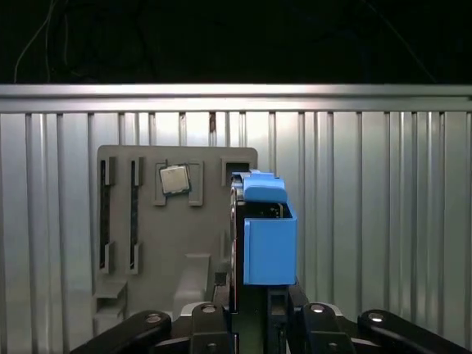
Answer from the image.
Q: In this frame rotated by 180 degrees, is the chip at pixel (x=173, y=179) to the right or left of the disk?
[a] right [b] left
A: [a] right
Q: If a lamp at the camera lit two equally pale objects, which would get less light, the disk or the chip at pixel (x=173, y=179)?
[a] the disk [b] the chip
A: [b] the chip
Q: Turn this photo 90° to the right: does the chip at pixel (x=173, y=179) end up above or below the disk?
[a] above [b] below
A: [a] above
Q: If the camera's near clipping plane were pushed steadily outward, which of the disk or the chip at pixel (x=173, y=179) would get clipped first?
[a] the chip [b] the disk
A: [b] the disk
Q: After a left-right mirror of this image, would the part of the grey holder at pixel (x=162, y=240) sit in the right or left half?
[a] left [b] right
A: [b] right
